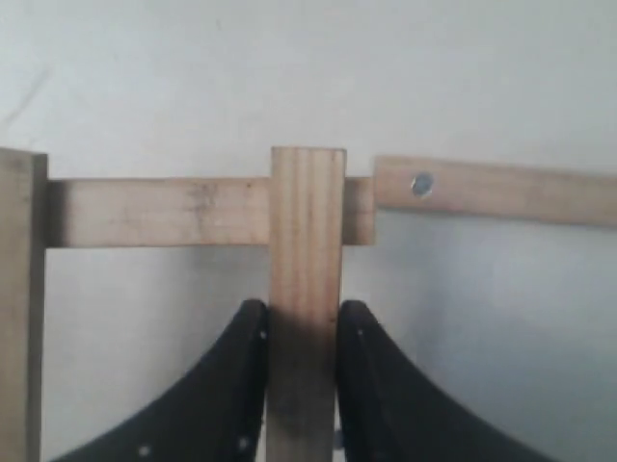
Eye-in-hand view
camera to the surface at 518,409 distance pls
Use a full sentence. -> Relative to the camera, the surface at 518,409 sits at a depth of 17.5 cm.
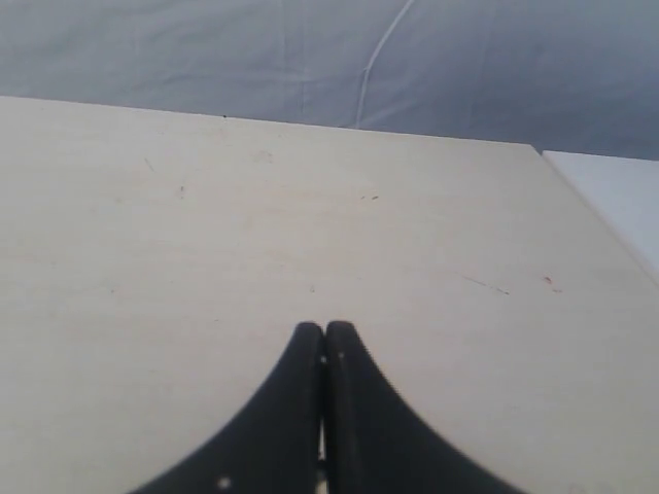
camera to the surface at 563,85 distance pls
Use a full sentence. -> Relative to the camera, the surface at 563,85 sits at a depth of 73.1 cm.
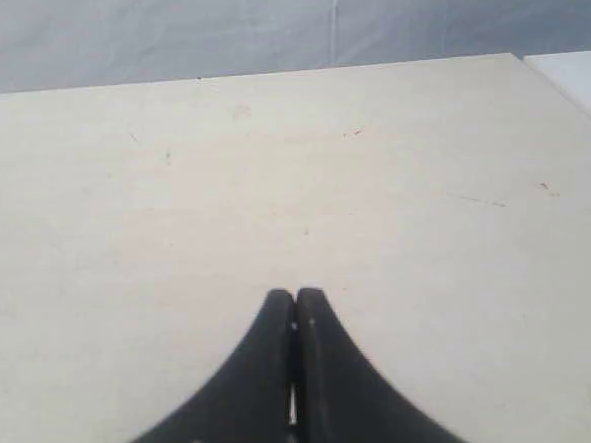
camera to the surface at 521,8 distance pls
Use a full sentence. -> Relative to the camera, the surface at 521,8 sits at a depth of 69.8 cm.
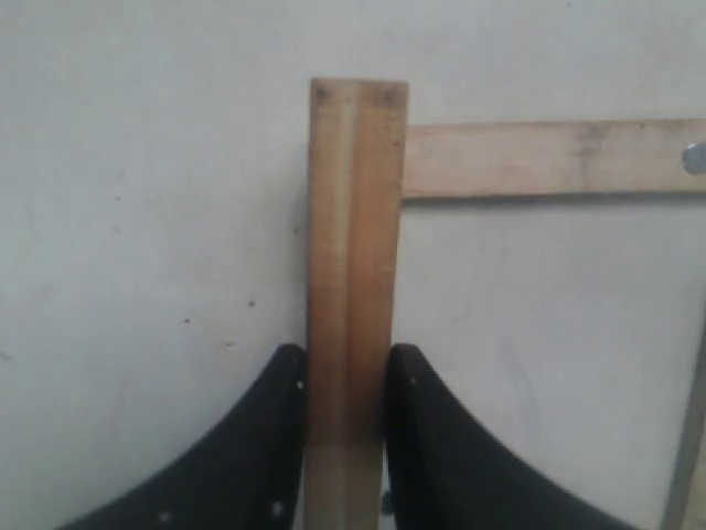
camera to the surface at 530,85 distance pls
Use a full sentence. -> Relative to the camera, the surface at 530,85 sits at a depth of 13.2 cm.
